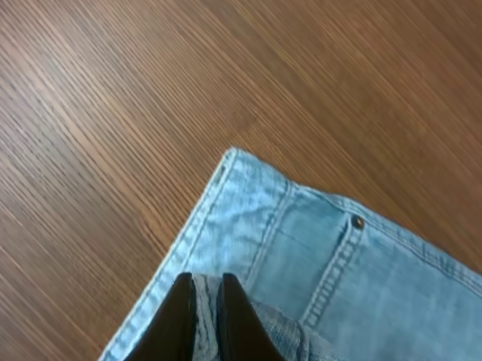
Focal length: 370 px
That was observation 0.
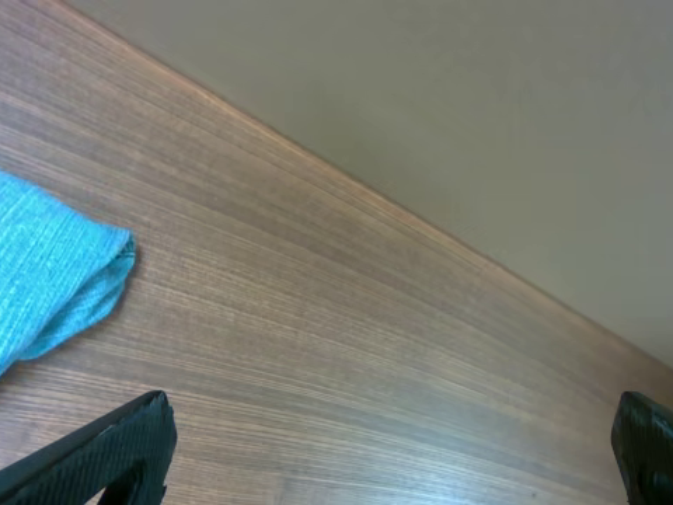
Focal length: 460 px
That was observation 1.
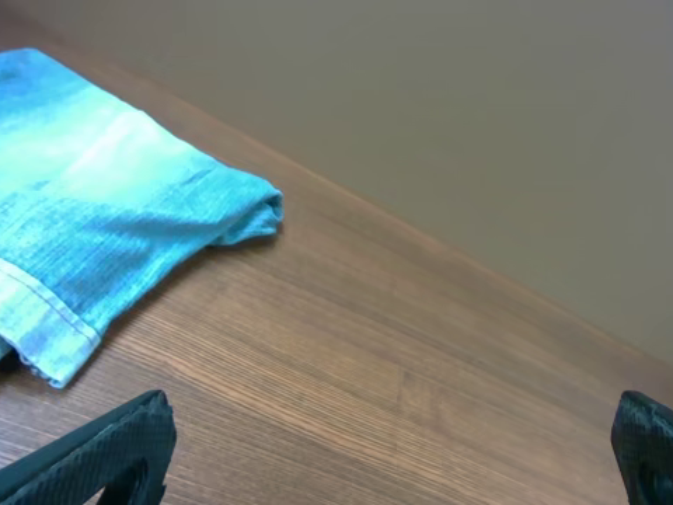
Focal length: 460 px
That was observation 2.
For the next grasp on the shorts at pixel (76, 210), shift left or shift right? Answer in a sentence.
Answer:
Relative to the gripper, the shorts at pixel (76, 210) is on the left.
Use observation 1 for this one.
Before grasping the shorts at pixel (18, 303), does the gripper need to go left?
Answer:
yes
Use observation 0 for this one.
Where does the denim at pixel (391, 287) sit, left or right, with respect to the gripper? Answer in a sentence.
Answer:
The denim at pixel (391, 287) is positioned to the gripper's right.
